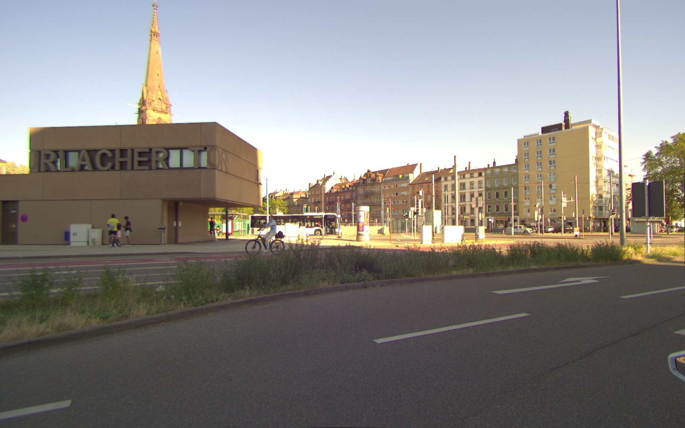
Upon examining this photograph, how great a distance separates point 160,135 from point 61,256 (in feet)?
33.6

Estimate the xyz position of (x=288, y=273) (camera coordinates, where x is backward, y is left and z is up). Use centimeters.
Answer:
(-783, 127, -121)

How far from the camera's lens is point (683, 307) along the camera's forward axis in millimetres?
6157

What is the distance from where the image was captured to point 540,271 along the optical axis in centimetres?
1012

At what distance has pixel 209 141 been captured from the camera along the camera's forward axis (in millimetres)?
22227

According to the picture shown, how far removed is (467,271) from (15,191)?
28969 mm

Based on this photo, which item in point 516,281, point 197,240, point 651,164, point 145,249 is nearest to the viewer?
point 516,281

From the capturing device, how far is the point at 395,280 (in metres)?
8.27

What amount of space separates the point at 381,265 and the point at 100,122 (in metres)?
23.0

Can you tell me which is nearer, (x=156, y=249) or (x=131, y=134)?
(x=156, y=249)

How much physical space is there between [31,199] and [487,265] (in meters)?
28.2

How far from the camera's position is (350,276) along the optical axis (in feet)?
26.2

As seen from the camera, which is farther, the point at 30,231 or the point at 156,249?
the point at 30,231

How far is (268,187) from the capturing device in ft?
144

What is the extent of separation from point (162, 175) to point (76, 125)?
22.4 feet

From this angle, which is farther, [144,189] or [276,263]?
[144,189]

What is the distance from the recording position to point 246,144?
27.7 metres

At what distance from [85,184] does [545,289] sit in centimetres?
2648

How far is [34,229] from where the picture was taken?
23.2 m

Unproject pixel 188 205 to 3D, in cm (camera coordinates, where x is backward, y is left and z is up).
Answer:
(-2569, 1149, 75)

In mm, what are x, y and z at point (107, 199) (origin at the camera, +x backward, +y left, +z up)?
(-22788, 15402, 1042)

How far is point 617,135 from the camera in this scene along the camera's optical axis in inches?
606

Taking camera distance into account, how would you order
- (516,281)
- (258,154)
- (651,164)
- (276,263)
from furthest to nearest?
(651,164) → (258,154) → (516,281) → (276,263)
